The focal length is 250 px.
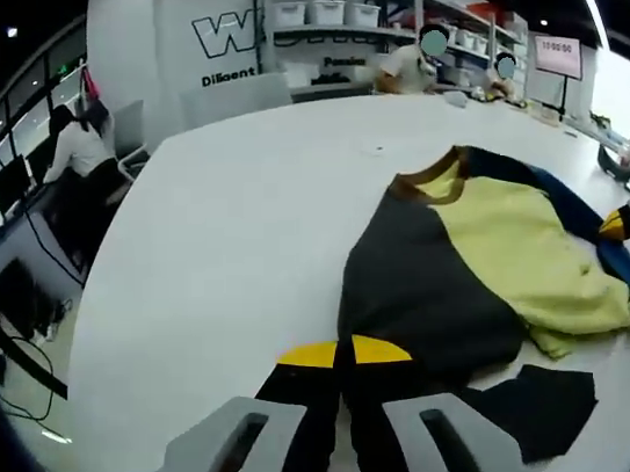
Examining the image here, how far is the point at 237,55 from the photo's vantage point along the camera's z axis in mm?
1818

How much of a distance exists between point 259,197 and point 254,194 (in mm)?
14

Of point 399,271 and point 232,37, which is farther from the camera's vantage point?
point 232,37

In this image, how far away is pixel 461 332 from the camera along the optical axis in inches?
4.38

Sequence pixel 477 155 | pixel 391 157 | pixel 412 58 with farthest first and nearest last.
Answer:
pixel 412 58 → pixel 391 157 → pixel 477 155

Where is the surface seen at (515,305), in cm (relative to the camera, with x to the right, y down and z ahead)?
(12.9, 4.7, 11.6)

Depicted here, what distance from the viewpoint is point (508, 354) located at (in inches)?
3.90

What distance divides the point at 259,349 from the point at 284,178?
0.799ft

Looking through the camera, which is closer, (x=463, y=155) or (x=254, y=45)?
(x=463, y=155)

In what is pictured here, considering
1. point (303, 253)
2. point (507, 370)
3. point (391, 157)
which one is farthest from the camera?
point (391, 157)

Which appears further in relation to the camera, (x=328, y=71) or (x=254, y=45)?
(x=328, y=71)

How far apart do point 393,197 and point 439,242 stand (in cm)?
8.6

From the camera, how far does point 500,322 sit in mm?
108

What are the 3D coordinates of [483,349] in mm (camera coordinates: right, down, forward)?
(92, 65, 103)

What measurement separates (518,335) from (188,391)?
216mm

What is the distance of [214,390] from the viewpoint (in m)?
0.128

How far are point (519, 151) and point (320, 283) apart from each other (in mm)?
553

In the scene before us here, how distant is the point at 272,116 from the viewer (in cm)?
69.1

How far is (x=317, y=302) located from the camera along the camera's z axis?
0.581ft

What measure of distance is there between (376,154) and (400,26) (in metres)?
2.801

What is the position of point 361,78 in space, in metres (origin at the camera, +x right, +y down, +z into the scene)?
(0.406, -1.489, 1.949)

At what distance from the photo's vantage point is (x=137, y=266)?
0.225m

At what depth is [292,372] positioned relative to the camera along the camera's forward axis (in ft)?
0.260
